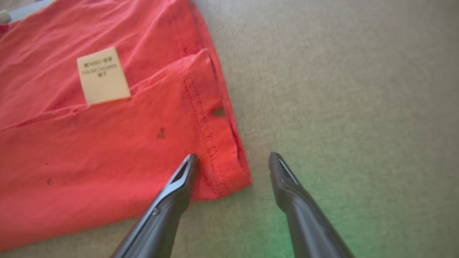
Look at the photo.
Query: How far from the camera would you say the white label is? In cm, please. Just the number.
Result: 11.4
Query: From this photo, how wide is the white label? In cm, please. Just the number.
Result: 2.9
